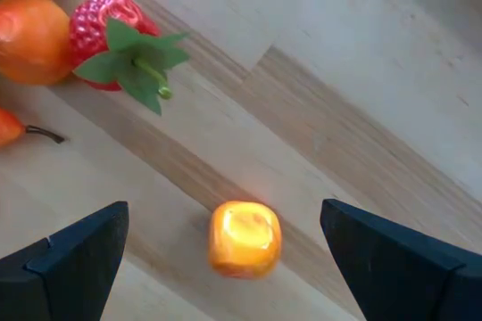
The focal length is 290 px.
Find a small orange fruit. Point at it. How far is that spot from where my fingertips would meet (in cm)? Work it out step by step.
Where the fingertips would meet: at (230, 210), depth ≈ 10.9 cm
Small orange fruit: at (245, 238), depth ≈ 10.6 cm
Ahead = object depth - fingertip depth = 10.6 - 10.9 = -0.3 cm
Right of the fingertips ≈ 0.5 cm
Down from the fingertips ≈ 1.0 cm
Distance = sqrt(ahead^2 + right^2 + down^2) = sqrt((-0.3)^2 + 0.5^2 + 1.0^2) = 1.2 cm
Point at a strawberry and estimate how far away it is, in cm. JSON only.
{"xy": [112, 32], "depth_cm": 8.3}
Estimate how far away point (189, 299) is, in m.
0.14
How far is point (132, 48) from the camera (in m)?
0.09
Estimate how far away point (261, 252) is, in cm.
10.5
